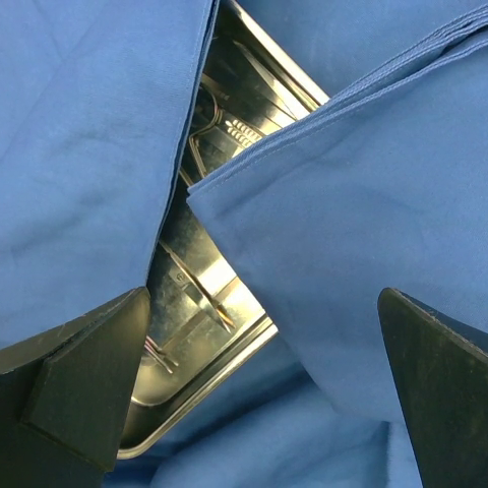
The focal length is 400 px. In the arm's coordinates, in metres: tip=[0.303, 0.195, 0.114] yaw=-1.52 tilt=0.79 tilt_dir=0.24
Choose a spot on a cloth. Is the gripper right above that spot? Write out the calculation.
Cloth: at (432, 183)
Spot straight below the gripper: (278, 281)
Offset right in the image: about 0.066 m
Offset up in the image: about 0.044 m
Image right, in the arm's axes = (cos(yaw), sin(yaw)) = (cos(-1.52), sin(-1.52)) = (0.051, -0.999)
Image up, in the arm's axes = (-sin(yaw), cos(yaw)) = (0.999, 0.051)
Move = offset right * image right + offset up * image up = 0.066 * (0.051, -0.999) + 0.044 * (0.999, 0.051) = (0.047, -0.064) m
Goal = tip + move = (0.303, 0.195) + (0.047, -0.064) = (0.350, 0.131) m
Length of the move = sqrt(0.047^2 + (-0.064)^2) = 0.079 m
Lined up (within 0.02 m)? 0.079 >= 0.02, so no
